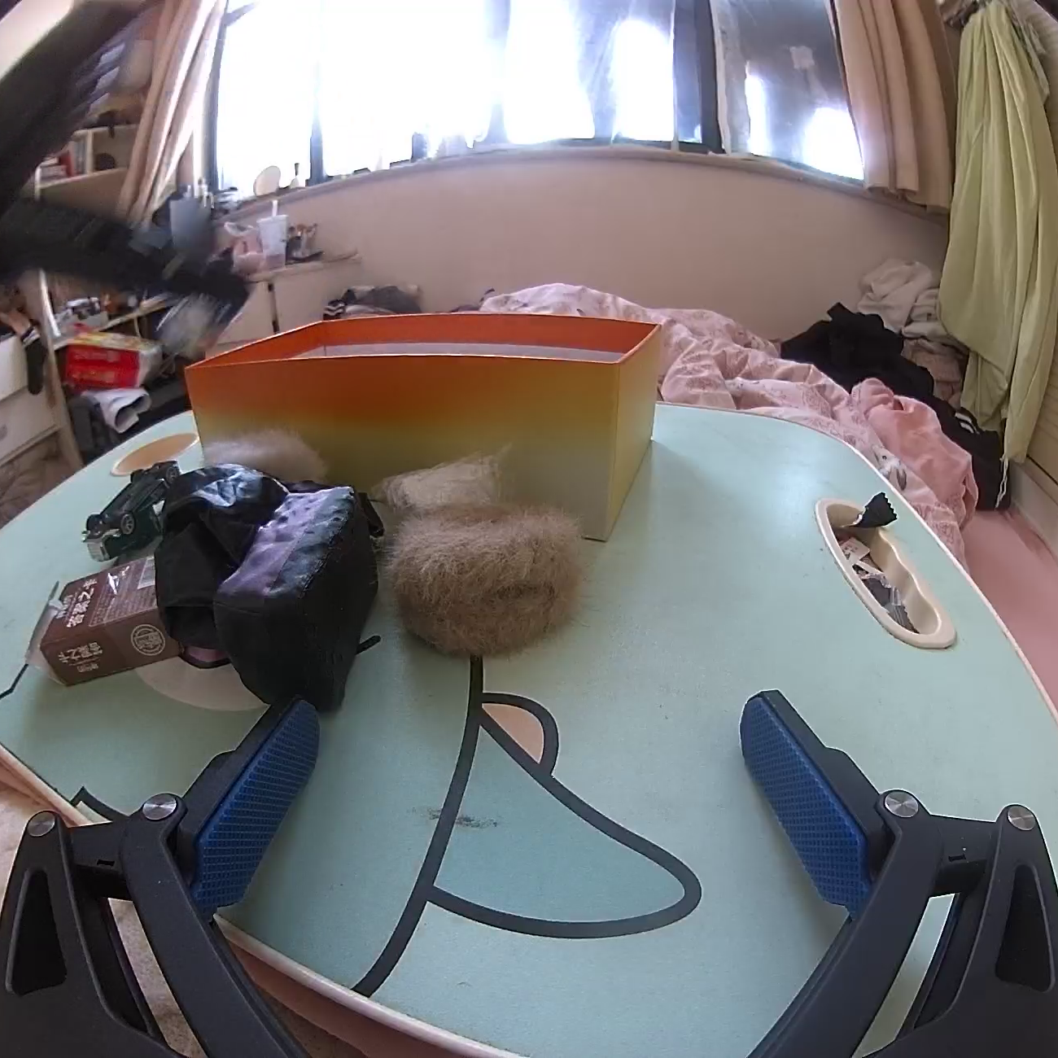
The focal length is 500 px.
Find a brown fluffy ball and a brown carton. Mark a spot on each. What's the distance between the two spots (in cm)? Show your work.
Brown fluffy ball: at (487, 578), depth ≈ 13.1 cm
Brown carton: at (107, 626), depth ≈ 11.5 cm
Offset in the image plane ≈ 12.4 cm
Depth offset = 13.1 - 11.5 = 1.6 cm
Straight-line distance = √(offset in the image plane² + depth offset²) = √(12.4² + 1.6²) = 12.5 cm
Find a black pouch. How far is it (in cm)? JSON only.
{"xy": [292, 611], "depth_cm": 10.0}
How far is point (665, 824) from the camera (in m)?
0.094
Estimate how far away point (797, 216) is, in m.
0.963
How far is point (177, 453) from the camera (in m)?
0.299
